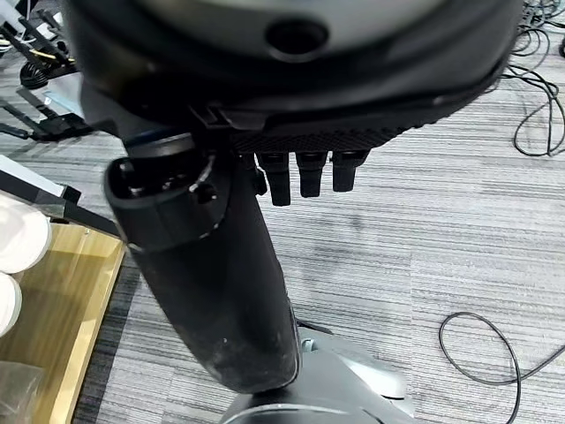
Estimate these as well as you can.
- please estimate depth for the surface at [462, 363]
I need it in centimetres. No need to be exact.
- Roughly 49 centimetres from the viewpoint.
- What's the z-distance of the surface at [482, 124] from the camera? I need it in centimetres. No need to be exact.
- Approximately 66 centimetres.
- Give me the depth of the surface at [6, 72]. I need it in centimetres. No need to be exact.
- Around 99 centimetres.
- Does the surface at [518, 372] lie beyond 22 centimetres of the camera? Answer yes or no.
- Yes
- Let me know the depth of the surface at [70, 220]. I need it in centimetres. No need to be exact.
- The camera is 44 centimetres from the surface at [70, 220].
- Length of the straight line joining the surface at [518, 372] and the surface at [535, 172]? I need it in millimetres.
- Looks like 427 millimetres.
